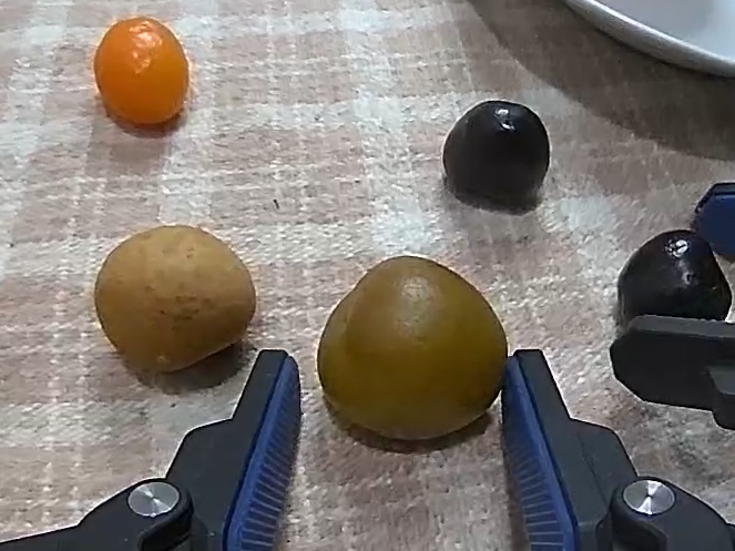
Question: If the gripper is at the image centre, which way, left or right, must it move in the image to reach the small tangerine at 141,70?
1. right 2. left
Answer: 2.

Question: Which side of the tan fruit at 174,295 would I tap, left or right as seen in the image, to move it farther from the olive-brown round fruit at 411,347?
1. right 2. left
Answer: 1.

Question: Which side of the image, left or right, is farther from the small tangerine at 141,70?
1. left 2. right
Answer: 2.

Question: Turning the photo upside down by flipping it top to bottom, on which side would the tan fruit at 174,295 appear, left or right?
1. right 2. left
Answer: 2.

